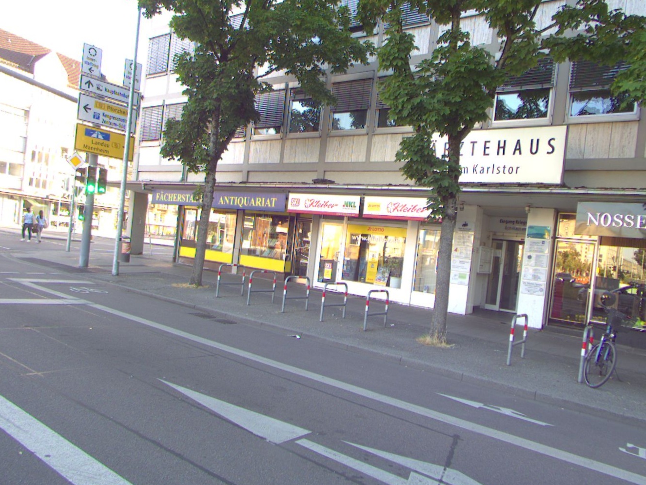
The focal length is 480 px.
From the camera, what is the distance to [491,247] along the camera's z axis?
15149mm

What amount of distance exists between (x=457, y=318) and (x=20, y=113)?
5994 centimetres

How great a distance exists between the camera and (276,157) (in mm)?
17498

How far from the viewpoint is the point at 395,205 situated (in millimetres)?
12786

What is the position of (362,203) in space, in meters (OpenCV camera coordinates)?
(1.23, -1.18, 15.24)

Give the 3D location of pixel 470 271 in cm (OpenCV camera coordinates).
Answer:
(401, 75, 1309)

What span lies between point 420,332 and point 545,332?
12.8 ft

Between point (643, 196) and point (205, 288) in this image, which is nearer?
point (643, 196)

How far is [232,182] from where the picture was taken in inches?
637

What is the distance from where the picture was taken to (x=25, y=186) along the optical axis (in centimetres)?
5434

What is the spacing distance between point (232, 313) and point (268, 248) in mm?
8638

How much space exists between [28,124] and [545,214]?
58.9 m

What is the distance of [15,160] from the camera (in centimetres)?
5394

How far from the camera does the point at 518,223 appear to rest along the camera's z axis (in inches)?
572

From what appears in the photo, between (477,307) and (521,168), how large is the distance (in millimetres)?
5467

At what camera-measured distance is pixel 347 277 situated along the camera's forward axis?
17.1 metres

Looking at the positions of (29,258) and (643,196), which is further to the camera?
(29,258)

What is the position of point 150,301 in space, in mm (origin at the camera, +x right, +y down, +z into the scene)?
(-3921, 1284, 10878)

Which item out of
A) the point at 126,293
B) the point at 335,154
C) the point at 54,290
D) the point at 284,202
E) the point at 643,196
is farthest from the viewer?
the point at 335,154

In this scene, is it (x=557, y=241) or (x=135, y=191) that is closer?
(x=557, y=241)

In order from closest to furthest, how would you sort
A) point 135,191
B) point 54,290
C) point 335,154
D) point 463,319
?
point 54,290
point 463,319
point 335,154
point 135,191

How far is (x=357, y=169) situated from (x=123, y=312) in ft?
29.0

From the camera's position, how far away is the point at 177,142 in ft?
50.2
